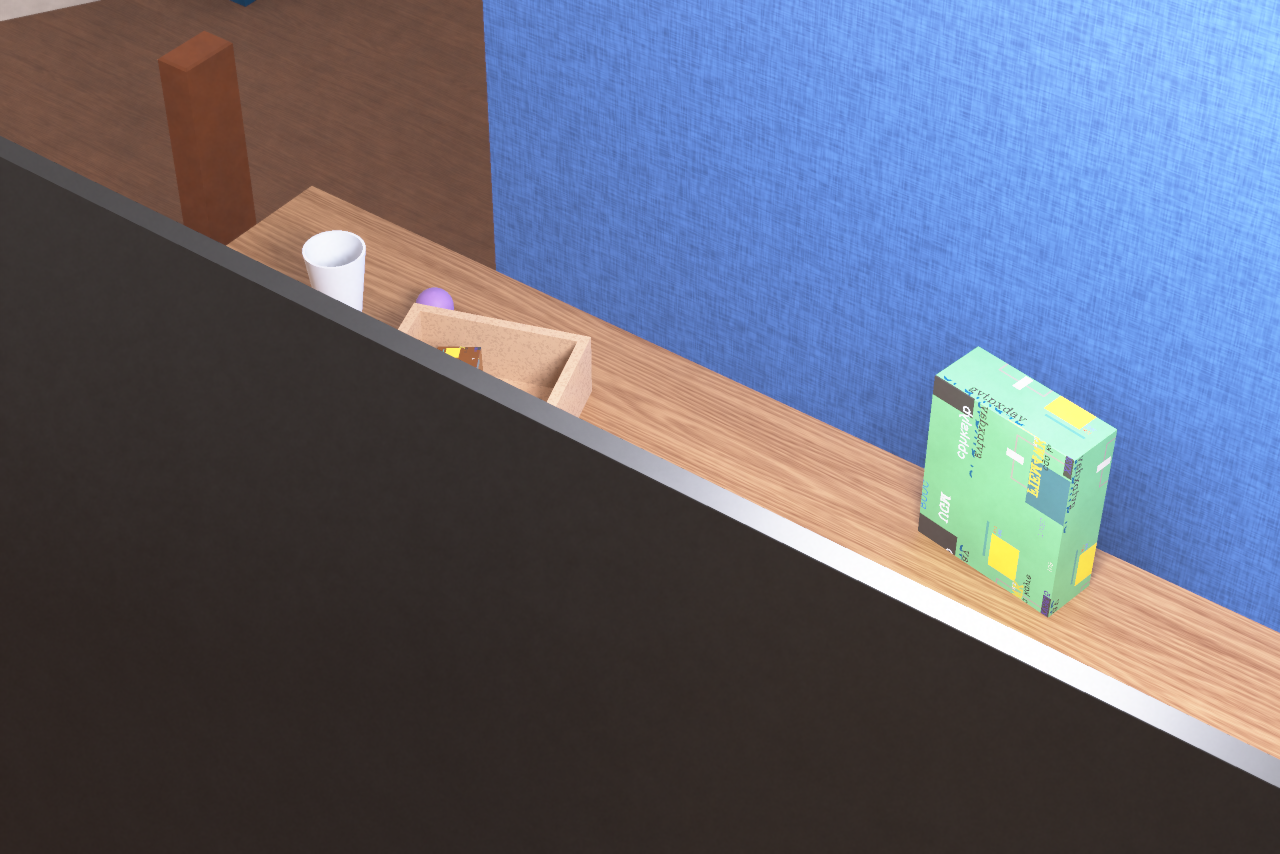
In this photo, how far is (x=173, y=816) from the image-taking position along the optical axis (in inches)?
91.92

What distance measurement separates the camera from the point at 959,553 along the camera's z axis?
2.333 meters

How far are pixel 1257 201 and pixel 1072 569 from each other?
465 mm

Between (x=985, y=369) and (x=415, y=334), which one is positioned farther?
(x=415, y=334)

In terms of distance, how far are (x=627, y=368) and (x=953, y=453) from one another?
1.446 feet

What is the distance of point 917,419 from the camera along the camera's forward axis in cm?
291.4

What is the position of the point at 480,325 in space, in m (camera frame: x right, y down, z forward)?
(-0.170, -0.108, 2.502)

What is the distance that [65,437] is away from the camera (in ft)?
6.678

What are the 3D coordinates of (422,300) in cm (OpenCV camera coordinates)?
(-24.0, -14.0, 258.9)

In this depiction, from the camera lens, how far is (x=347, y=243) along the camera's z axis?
260.7 cm

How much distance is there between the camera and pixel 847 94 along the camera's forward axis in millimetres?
2691

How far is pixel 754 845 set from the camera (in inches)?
68.22

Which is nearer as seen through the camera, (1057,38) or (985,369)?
(985,369)

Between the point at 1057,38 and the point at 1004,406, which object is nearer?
the point at 1004,406

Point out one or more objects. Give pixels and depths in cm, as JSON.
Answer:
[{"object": "cup", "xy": [337, 265], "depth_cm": 262.5}]

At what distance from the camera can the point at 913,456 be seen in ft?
9.695

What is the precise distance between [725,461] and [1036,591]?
1.196 feet

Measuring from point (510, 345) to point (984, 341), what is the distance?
60.7 cm
